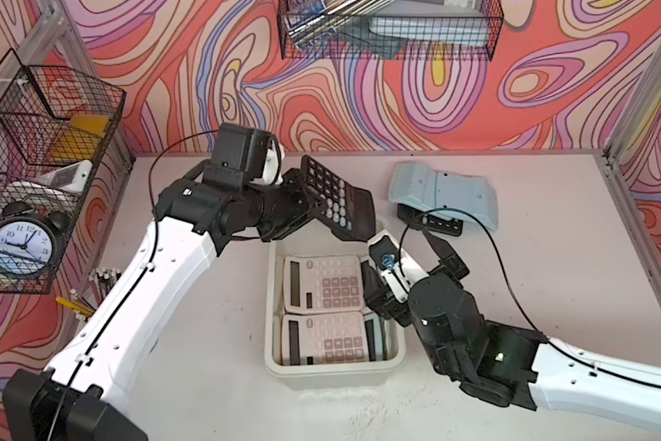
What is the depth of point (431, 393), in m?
0.871
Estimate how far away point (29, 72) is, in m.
0.834
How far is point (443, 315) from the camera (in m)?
0.543
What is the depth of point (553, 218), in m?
1.105
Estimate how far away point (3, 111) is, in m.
0.778
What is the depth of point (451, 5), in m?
0.902
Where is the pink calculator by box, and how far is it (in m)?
(307, 339), 0.886 m
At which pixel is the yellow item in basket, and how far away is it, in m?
(79, 141), 0.796 m
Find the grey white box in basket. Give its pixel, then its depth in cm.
(432, 10), 89.9 cm
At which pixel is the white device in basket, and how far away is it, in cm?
(73, 177), 74.1 cm
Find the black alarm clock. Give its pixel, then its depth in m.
(24, 243), 0.687 m
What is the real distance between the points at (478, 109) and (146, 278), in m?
0.902
